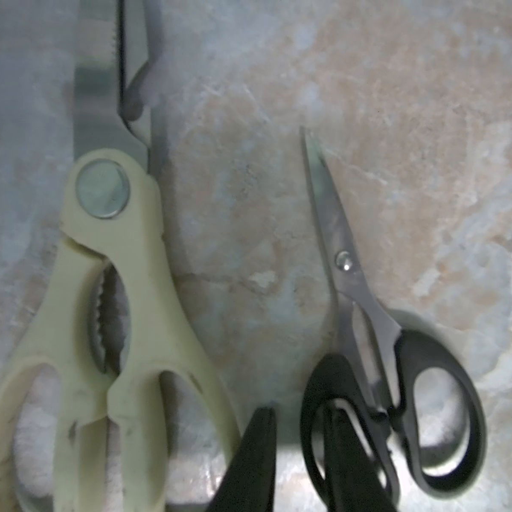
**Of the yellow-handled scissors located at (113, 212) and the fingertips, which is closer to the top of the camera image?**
the yellow-handled scissors located at (113, 212)

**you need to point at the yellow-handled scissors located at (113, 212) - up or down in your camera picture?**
up

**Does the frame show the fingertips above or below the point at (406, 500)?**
above

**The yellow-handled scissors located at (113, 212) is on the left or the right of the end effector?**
left

